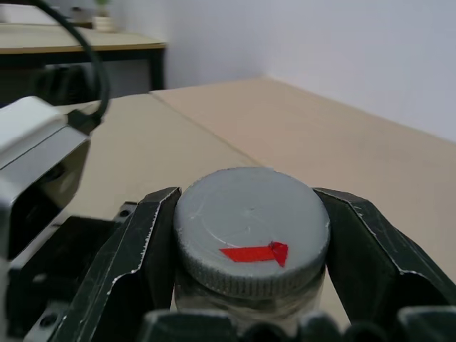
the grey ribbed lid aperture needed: 42 mm
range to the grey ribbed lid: 79 mm
